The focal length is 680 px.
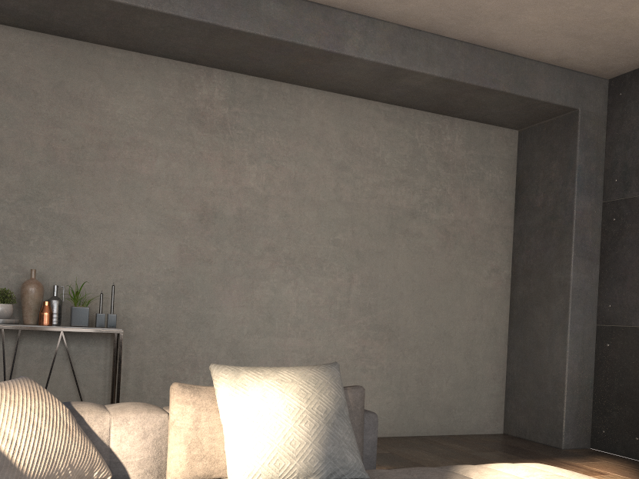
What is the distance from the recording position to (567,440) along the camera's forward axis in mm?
5320

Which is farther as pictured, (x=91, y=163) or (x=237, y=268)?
(x=237, y=268)

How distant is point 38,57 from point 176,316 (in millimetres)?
1948

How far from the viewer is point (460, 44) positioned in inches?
204

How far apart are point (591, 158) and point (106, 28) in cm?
381

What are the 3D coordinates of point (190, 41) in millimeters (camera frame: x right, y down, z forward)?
(-861, -1308, 4728)

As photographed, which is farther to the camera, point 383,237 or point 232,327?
point 383,237

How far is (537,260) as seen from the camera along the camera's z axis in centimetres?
584

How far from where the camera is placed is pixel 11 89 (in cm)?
461

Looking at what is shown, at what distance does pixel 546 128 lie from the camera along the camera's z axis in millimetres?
5953

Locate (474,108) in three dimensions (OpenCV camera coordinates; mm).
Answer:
(1276, -1075, 5740)

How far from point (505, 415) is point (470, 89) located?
2843 millimetres

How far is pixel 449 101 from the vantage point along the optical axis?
5.62 meters

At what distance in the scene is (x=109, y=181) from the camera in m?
4.80

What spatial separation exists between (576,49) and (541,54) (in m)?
0.25

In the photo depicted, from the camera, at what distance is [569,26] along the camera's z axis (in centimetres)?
485

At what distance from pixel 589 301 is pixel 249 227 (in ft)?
9.27

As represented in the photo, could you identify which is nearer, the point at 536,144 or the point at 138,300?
the point at 138,300

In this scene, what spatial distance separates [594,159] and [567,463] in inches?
97.4

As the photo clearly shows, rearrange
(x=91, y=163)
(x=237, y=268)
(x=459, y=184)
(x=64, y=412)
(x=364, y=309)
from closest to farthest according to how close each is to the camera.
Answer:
(x=64, y=412) → (x=91, y=163) → (x=237, y=268) → (x=364, y=309) → (x=459, y=184)

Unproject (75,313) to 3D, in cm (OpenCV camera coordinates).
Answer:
(-160, 48, 445)

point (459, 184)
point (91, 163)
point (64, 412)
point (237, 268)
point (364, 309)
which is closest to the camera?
point (64, 412)

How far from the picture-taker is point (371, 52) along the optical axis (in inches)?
192
